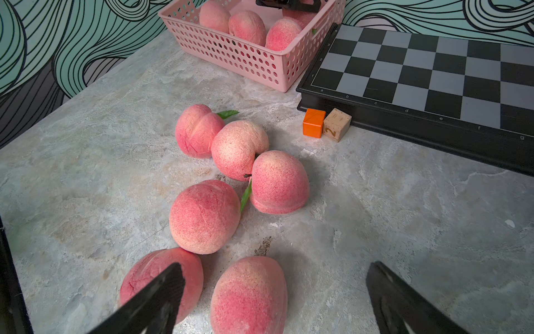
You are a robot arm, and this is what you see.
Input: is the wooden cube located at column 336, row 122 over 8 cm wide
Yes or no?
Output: No.
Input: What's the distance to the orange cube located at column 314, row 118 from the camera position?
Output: ~28.1 cm.
